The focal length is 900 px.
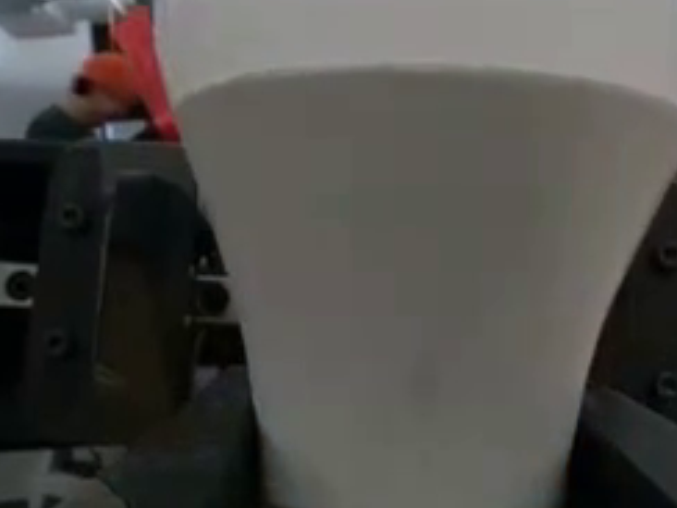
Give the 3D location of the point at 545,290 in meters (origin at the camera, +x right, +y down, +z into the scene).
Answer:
(0.019, 0.003, 0.084)

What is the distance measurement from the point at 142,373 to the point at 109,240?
0.028 meters

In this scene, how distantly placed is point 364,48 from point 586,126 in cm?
2.0

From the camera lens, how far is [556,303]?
3.34 inches

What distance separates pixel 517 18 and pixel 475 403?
0.114 ft

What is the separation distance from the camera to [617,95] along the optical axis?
0.078 m

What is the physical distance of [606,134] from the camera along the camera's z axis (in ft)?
0.261

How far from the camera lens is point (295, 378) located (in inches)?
3.46

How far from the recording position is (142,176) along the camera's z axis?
0.186m

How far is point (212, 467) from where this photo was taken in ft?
0.258

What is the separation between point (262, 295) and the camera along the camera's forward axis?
0.089 meters

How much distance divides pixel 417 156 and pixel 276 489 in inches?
1.47

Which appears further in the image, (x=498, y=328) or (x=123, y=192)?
(x=123, y=192)

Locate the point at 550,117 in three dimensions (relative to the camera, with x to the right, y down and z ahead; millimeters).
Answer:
(18, -12, 77)

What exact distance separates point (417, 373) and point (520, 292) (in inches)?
0.47

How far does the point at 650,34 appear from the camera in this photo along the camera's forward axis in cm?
7.9

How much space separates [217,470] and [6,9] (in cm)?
588.9

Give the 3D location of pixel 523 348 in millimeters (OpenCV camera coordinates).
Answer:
(17, 9, 85)

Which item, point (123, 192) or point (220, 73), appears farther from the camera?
point (123, 192)

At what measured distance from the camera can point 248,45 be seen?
79 mm

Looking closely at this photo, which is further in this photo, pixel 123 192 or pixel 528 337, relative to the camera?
pixel 123 192
